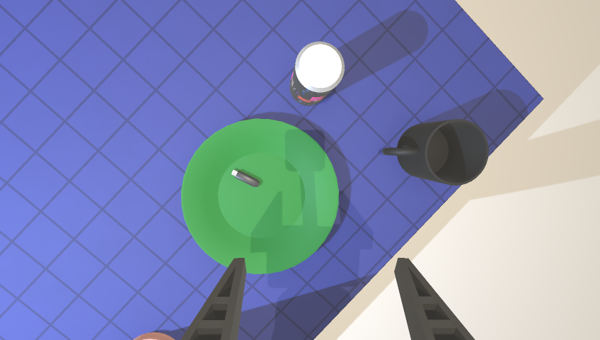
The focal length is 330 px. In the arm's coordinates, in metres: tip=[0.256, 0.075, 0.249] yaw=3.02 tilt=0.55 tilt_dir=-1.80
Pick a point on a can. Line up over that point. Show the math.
Can: at (316, 73)
Where the gripper would land: (287, 178)
Error right in the picture ~ 0.024 m
Error up in the picture ~ 0.125 m
Picture right, in the arm's axes = (cos(yaw), sin(yaw)) = (cos(3.02), sin(3.02)) = (-0.993, 0.121)
Picture up, in the arm's axes = (-sin(yaw), cos(yaw)) = (-0.121, -0.993)
Move = error right * picture right + error up * picture up = 0.024 * (-0.993, 0.121) + 0.125 * (-0.121, -0.993) = (-0.039, -0.121) m
New position = tip + move = (0.256, 0.075) + (-0.039, -0.121) = (0.217, -0.046) m
Distance to move = sqrt((-0.039)**2 + (-0.121)**2) = 0.127 m
Lined up to begin with (within 0.02 m)? 0.127 >= 0.02, so no
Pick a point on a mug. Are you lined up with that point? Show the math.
Mug: at (446, 151)
Where the gripper would land: (287, 178)
Error right in the picture ~ 0.239 m
Error up in the picture ~ 0.040 m
Picture right, in the arm's axes = (cos(yaw), sin(yaw)) = (cos(3.02), sin(3.02)) = (-0.993, 0.121)
Picture up, in the arm's axes = (-sin(yaw), cos(yaw)) = (-0.121, -0.993)
Move = error right * picture right + error up * picture up = 0.239 * (-0.993, 0.121) + 0.040 * (-0.121, -0.993) = (-0.242, -0.011) m
New position = tip + move = (0.256, 0.075) + (-0.242, -0.011) = (0.014, 0.064) m
Distance to move = sqrt((-0.242)**2 + (-0.011)**2) = 0.242 m
Lined up (within 0.02 m)? 0.242 >= 0.02, so no
